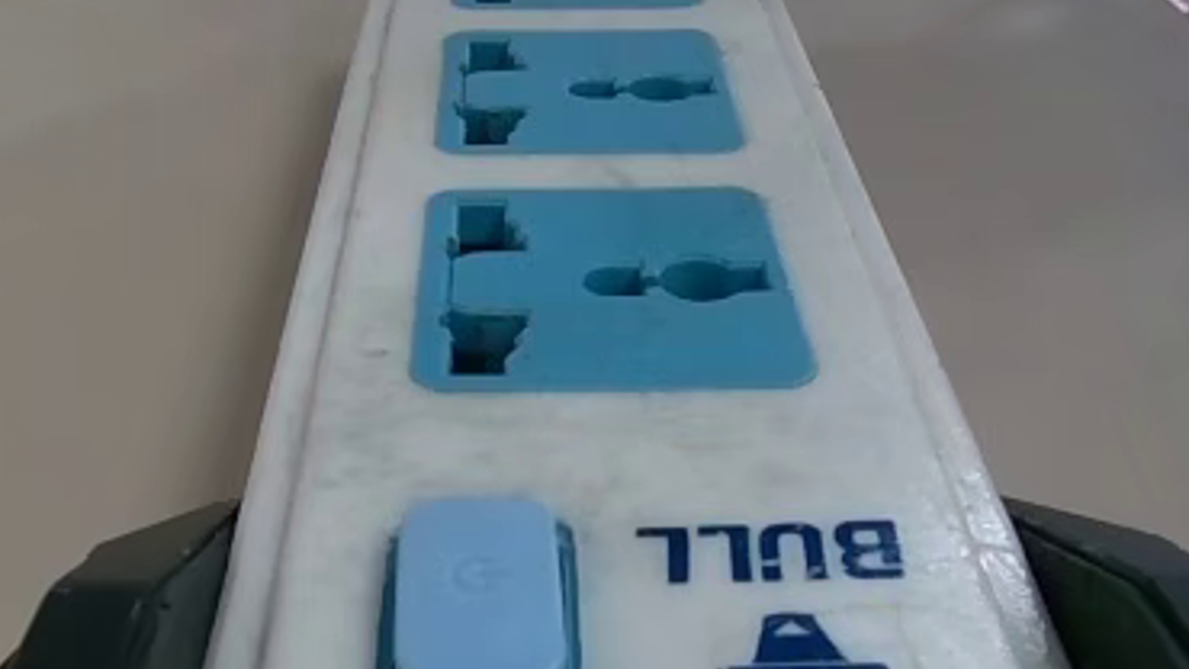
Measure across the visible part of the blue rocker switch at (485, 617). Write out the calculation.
Real span ≈ 1.1 cm
Opposite edges: (393, 617), (567, 617)
Span in the image = 567 - 393 = 174 px
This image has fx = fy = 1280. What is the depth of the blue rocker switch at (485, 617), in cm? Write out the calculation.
Distance = focal length · real span / span in the image = 1280 · 1.1 / 174 = 8.1 cm
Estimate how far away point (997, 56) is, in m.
0.24
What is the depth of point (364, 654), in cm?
8.2
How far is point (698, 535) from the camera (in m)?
0.09
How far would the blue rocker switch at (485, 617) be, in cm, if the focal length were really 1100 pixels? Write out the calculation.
Distance = focal length · real span / span in the image = 1100 · 1.1 / 174 = 7.0 cm
